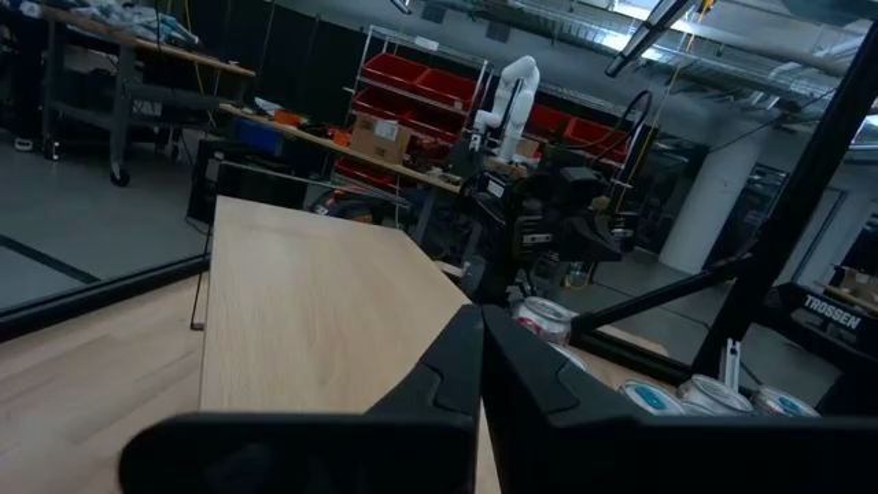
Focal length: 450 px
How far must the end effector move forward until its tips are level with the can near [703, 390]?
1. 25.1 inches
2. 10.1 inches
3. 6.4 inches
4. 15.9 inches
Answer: 2
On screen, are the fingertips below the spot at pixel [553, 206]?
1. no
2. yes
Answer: 2
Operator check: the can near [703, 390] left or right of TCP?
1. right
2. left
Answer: 1
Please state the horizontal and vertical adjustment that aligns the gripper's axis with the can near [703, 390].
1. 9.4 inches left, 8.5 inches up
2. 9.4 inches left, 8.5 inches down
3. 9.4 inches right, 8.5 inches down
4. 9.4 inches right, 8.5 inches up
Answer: 3
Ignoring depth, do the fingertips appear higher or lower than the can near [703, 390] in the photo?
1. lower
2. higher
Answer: 2
